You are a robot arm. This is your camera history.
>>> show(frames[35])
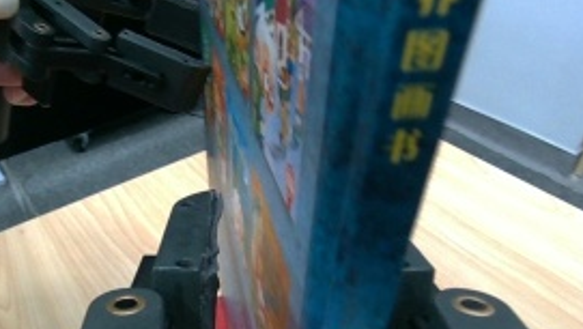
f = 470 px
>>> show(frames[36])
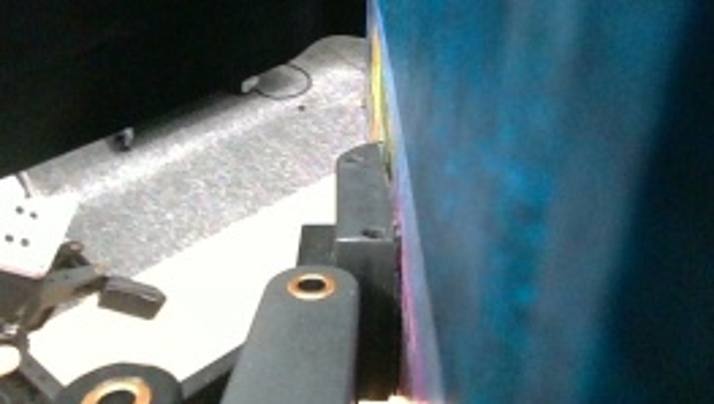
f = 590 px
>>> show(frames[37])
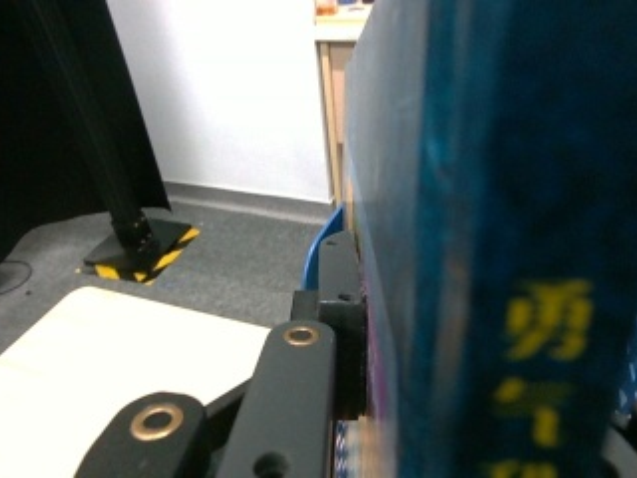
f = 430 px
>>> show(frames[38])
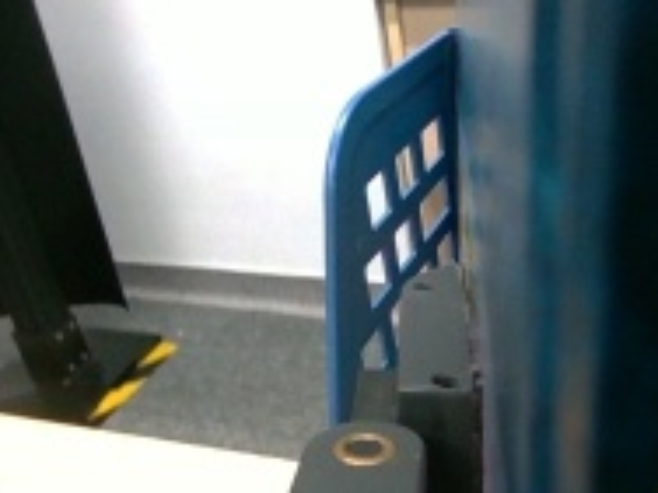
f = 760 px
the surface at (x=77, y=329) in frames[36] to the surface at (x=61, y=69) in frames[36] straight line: 102.3 cm
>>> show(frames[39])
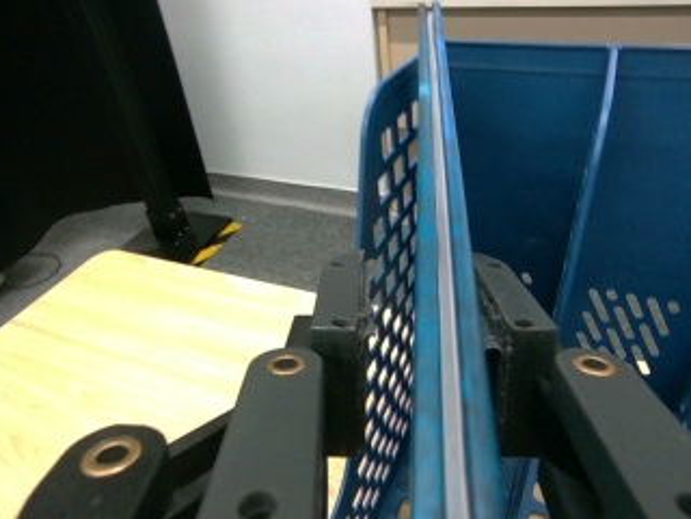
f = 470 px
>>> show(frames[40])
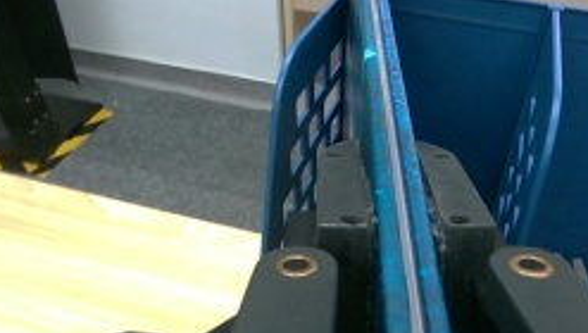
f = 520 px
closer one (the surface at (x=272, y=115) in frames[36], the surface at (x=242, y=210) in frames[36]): the surface at (x=242, y=210) in frames[36]
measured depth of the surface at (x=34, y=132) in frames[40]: 158.7 cm
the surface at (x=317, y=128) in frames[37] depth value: 150.5 cm
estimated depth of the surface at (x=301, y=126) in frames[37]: 152.3 cm
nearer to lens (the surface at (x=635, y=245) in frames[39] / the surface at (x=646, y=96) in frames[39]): the surface at (x=646, y=96) in frames[39]
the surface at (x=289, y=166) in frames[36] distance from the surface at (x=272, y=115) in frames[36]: 25.4 cm
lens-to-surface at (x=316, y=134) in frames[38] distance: 154.2 cm
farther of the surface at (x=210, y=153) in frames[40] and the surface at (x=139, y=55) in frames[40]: the surface at (x=139, y=55) in frames[40]
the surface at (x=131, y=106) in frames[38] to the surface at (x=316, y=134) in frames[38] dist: 42.6 cm
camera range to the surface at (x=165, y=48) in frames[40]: 169.5 cm
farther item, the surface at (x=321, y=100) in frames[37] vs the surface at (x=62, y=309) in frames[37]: the surface at (x=321, y=100) in frames[37]
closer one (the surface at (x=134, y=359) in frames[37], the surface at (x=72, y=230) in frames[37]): the surface at (x=134, y=359) in frames[37]
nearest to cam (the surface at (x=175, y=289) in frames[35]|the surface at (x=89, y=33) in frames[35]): the surface at (x=175, y=289) in frames[35]
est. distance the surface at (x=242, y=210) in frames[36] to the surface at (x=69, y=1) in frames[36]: 58.8 cm
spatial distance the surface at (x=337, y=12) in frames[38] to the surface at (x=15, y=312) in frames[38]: 86.8 cm
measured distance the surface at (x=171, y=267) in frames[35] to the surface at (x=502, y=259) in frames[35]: 39.2 cm
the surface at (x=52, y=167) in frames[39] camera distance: 153.6 cm
